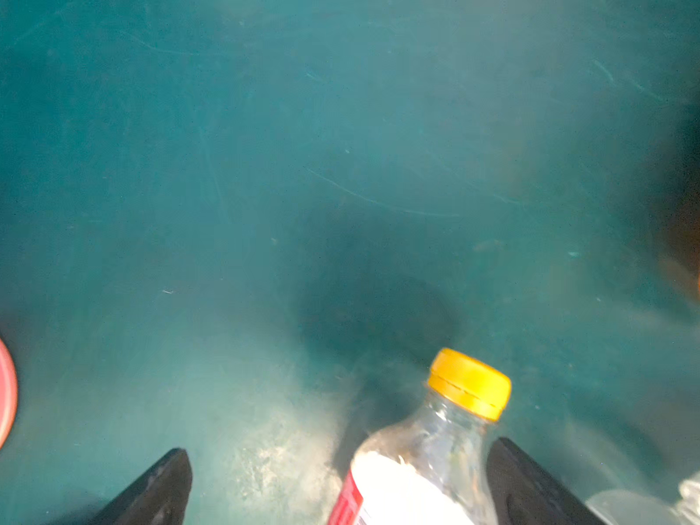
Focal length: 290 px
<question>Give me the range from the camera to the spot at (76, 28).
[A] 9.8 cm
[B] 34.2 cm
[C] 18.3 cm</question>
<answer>[C]</answer>
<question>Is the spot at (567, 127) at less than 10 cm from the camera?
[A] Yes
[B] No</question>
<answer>[B]</answer>
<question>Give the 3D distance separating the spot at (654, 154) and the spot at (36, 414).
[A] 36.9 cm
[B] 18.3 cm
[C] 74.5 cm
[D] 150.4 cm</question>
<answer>[A]</answer>
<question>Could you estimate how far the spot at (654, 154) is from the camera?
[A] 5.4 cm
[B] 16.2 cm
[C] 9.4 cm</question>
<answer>[B]</answer>
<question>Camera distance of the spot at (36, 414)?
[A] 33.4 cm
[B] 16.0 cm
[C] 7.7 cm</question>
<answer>[B]</answer>
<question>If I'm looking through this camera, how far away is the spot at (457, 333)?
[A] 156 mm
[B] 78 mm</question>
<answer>[A]</answer>
